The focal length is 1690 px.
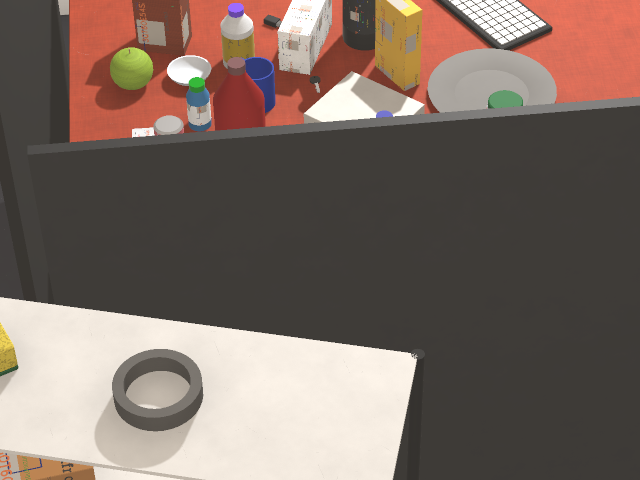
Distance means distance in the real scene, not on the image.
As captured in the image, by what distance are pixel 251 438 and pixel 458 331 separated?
104.2 cm

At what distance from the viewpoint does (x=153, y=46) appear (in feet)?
10.971

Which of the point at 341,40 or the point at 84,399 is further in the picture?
the point at 341,40

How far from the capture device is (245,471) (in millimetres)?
1846

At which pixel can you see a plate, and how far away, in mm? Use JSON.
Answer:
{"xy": [486, 76], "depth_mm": 3282}

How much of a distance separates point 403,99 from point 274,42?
328mm

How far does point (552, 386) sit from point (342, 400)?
1155 millimetres

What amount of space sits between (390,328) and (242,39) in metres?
0.724

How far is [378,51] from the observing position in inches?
129.07

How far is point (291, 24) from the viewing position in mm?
3256

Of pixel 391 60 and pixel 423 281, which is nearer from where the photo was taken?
pixel 423 281

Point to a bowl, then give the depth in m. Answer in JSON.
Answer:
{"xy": [188, 69], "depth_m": 3.309}

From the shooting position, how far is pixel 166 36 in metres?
3.320

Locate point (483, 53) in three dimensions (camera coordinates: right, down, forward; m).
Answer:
(0.320, -0.365, 3.317)

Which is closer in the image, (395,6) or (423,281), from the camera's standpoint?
(423,281)

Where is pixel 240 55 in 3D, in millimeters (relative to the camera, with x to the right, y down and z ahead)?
(-154, -358, 3281)

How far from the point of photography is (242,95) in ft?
9.359

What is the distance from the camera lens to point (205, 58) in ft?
10.957

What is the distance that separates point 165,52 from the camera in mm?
3349
